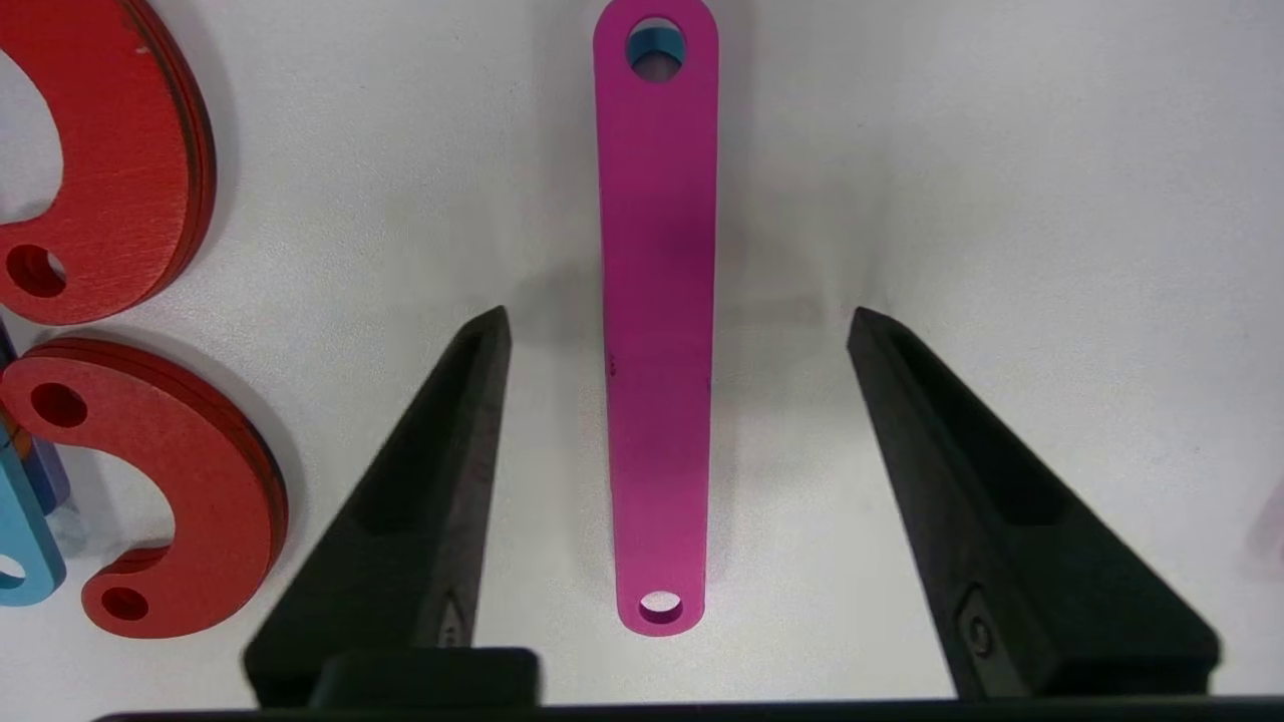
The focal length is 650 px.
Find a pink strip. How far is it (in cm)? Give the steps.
Position in the image: (657, 330)
Edge pixels: (604, 318), (713, 318)
Span in pixels = 713 - 604 = 109 px
True span ≈ 2.0 cm
Depth = focal length * true span / span in pixels = 650 * 2.0 / 109 = 11.9 cm
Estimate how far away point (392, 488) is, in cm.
8.1
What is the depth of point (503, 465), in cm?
14.2
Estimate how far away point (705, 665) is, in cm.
16.6
